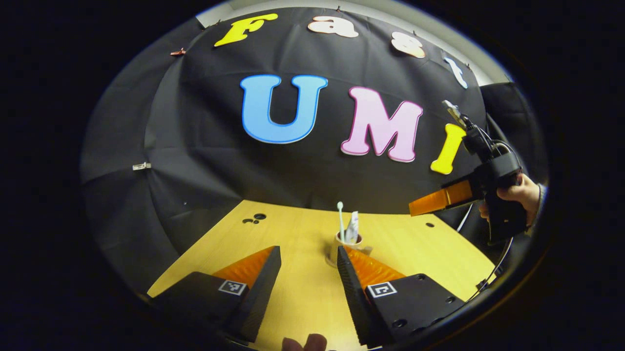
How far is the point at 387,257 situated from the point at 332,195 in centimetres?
39.8

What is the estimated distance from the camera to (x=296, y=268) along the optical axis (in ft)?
1.206

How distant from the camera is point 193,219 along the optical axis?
581mm

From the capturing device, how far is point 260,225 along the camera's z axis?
1.860 ft

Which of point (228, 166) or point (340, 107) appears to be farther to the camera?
point (228, 166)

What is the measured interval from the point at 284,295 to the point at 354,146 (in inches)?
23.54

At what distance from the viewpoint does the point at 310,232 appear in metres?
0.570

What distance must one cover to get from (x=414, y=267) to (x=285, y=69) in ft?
2.873

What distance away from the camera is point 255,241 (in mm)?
465

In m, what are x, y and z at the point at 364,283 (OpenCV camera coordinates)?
(0.035, 0.081, 0.079)

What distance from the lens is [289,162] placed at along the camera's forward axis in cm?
62.5

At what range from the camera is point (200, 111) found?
1.562 feet

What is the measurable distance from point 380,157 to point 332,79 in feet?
1.323

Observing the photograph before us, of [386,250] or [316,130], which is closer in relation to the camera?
[386,250]

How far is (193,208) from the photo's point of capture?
58.0 centimetres

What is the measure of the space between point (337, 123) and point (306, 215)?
1.549ft

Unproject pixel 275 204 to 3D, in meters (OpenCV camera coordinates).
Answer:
(-0.186, 0.152, 0.771)

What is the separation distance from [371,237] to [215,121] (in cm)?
80.6

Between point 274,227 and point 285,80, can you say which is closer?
point 285,80

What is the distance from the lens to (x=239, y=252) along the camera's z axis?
390mm

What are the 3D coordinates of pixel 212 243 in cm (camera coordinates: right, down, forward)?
(-32.3, 23.7, 39.3)

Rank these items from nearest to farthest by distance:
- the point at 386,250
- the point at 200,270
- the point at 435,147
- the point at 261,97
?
the point at 200,270
the point at 386,250
the point at 261,97
the point at 435,147

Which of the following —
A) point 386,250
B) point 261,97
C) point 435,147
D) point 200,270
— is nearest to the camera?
point 200,270
